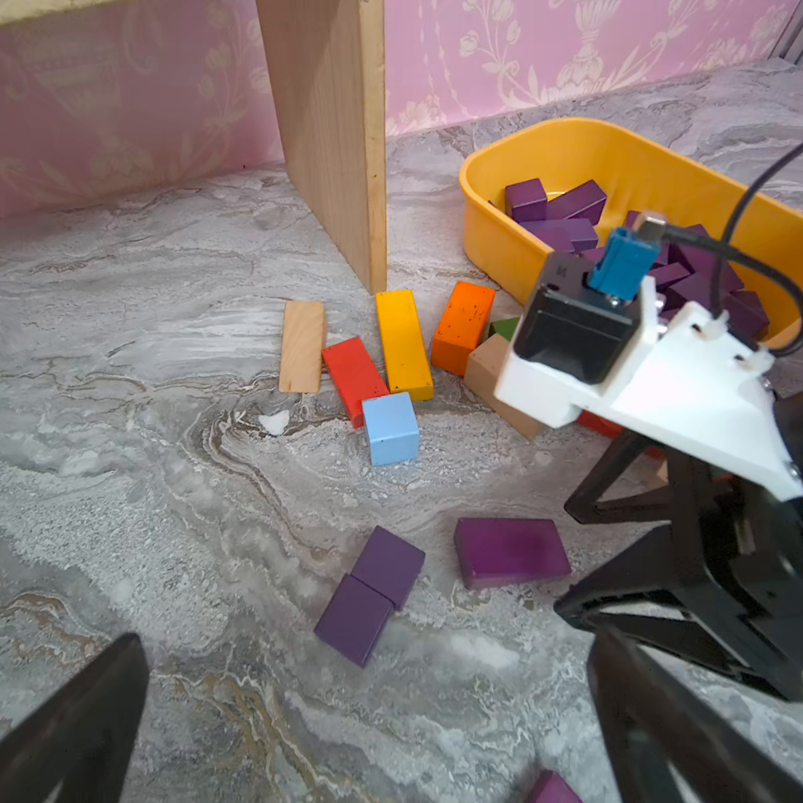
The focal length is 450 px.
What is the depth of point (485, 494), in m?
0.273
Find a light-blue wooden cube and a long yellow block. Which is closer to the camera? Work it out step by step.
Light-blue wooden cube: pixel (389, 427), depth ≈ 26.8 cm
Long yellow block: pixel (401, 343), depth ≈ 32.3 cm
Comparison: 26.8 < 32.3
Closer to the camera: light-blue wooden cube
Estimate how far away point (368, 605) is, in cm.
22.7
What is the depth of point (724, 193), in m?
0.332
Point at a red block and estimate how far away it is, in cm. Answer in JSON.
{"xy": [355, 378], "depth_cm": 30.8}
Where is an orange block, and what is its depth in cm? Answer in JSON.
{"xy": [461, 322], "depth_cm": 31.2}
